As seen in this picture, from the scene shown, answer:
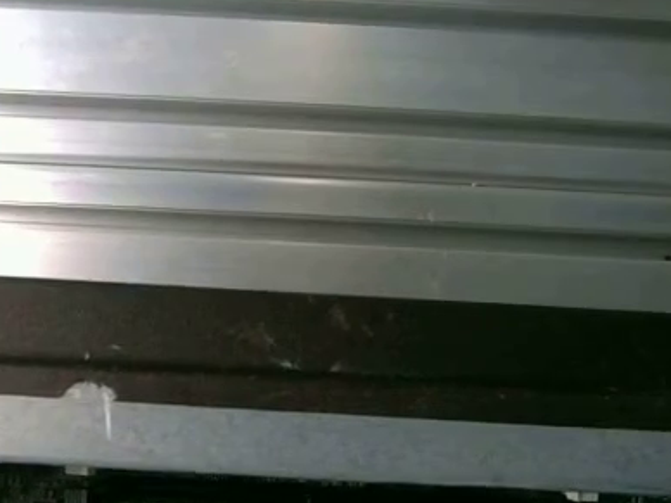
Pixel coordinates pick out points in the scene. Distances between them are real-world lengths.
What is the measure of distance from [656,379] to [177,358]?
0.05 metres

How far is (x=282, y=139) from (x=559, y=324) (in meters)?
0.19

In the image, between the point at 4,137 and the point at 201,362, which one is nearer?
the point at 201,362

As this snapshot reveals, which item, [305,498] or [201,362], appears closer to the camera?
[201,362]

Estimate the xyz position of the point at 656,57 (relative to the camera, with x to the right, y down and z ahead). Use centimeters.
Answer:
(11.6, -7.0, 27.3)

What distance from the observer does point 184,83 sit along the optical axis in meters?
0.25

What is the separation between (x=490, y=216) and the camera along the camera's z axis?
0.26 meters

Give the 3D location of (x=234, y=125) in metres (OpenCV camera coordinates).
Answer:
(-0.037, -0.045, 0.248)

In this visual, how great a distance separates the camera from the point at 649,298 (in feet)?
0.85

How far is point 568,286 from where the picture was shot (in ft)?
0.84

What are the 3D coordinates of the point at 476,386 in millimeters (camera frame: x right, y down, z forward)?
(14, 14, 70)

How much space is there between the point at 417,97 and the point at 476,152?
0.096ft

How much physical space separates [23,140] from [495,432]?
0.22 m

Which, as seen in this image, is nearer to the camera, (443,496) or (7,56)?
(443,496)

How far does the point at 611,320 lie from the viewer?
0.07 m

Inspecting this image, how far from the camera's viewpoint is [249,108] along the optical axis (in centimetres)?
24.9

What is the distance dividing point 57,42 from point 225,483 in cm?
16.5

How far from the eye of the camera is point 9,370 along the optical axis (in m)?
0.06

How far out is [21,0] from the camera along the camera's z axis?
0.790ft

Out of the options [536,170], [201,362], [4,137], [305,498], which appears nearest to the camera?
[201,362]

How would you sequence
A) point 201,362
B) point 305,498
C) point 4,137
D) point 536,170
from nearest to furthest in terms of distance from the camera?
point 201,362
point 305,498
point 4,137
point 536,170

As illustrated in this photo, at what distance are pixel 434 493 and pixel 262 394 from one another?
16.5 cm

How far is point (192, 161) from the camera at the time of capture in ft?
0.80
